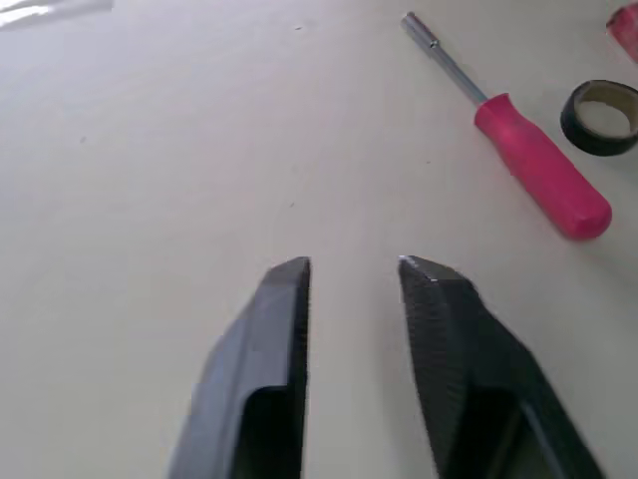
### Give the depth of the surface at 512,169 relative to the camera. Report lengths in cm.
~18.9 cm

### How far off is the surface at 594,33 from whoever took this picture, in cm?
~23.2 cm

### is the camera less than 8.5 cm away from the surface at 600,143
No

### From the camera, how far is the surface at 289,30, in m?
~0.261 m

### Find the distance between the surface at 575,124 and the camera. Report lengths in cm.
~19.7 cm

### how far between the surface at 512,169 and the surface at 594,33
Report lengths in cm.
~12.2 cm

